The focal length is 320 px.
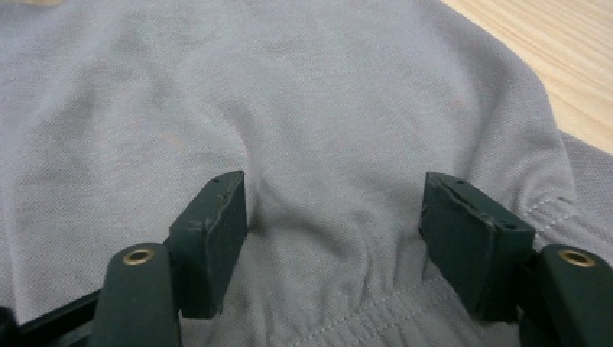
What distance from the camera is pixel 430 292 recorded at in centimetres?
8.7

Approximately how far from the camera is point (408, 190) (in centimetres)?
10.4

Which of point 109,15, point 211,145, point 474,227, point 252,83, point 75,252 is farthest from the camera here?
point 109,15

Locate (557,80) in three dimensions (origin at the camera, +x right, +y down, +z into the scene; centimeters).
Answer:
(12.5, -4.6, 15.5)

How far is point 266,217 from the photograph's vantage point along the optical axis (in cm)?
10.1

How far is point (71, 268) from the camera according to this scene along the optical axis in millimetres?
92

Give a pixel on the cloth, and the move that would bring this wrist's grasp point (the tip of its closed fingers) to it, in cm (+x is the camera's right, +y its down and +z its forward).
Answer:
(289, 109), offset (-1.6, -3.4, 2.4)

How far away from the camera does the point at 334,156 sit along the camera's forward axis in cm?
11.0

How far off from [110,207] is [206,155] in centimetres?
3.5

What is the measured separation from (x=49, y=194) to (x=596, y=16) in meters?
0.29

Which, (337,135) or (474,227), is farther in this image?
(337,135)

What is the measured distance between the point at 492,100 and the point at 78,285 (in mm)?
157

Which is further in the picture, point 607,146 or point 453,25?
point 453,25

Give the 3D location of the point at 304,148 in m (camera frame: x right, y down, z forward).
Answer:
(-0.001, -0.009, 0.116)

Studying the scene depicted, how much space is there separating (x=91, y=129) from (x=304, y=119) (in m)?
0.08

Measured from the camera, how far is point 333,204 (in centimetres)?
10.1

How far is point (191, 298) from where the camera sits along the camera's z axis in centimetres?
6.5

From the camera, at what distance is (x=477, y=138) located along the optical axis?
0.12 metres
